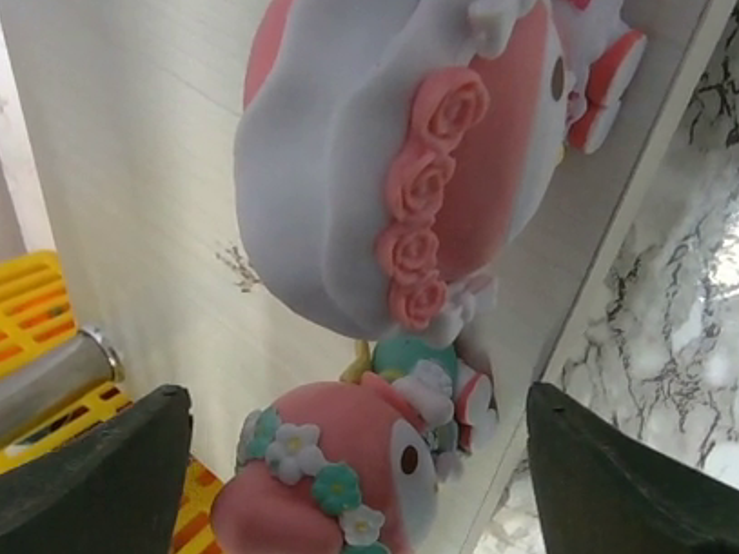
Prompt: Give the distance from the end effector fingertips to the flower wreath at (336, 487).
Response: The flower wreath at (336, 487) is 25 mm away.

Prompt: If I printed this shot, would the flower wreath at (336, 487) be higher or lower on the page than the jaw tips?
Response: The flower wreath at (336, 487) is lower in the shot.

